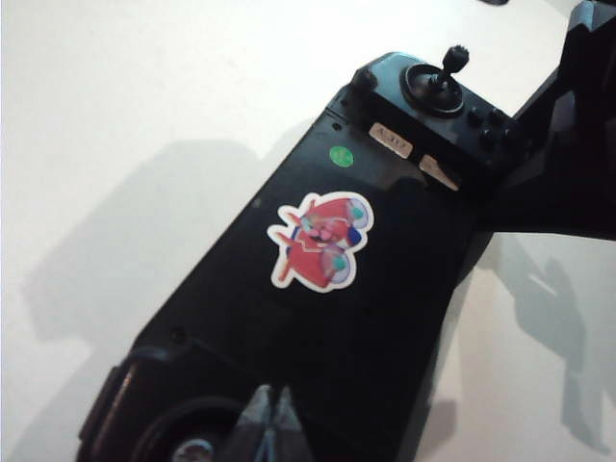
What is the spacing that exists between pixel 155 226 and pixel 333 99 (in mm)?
89

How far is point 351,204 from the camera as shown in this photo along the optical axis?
0.16 metres

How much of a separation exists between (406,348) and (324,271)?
3.6 cm

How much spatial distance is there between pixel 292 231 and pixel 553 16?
1.149 feet

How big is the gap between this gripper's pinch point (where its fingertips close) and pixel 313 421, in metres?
0.03

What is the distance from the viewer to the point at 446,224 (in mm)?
174

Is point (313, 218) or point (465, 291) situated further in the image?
point (465, 291)

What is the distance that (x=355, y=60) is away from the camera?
24.7 cm

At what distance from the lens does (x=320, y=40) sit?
0.24 m

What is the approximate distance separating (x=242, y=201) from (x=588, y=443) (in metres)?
0.19

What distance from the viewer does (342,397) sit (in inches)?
4.98

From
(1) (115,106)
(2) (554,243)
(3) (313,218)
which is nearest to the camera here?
(3) (313,218)

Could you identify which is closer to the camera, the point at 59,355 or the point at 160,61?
the point at 59,355

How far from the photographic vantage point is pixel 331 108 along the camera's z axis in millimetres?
182

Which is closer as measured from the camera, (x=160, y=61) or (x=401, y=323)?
(x=401, y=323)

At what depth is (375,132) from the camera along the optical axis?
184mm

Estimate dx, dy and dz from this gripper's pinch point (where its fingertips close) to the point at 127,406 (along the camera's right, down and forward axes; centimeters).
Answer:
(-3.4, 0.2, 0.6)

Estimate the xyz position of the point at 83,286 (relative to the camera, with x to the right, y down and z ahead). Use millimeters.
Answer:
(-78, 18, 147)

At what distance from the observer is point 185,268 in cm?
16.2

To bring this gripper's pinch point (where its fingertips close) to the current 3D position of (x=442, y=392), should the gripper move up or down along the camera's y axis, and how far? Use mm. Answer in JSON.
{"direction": "down", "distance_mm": 28}

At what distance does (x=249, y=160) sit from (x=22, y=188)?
3.33 inches

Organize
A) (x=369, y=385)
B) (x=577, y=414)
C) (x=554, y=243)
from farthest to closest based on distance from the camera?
(x=554, y=243) > (x=577, y=414) > (x=369, y=385)

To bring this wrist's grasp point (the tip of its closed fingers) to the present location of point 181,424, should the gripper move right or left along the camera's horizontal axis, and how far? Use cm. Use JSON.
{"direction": "left", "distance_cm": 2.2}

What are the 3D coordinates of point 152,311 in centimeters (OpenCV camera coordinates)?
(-5.7, 2.7, 15.1)

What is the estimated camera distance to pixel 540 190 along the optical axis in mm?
160

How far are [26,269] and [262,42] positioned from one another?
15.2 cm

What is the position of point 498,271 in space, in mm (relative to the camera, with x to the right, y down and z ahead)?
(92, 20, 222)
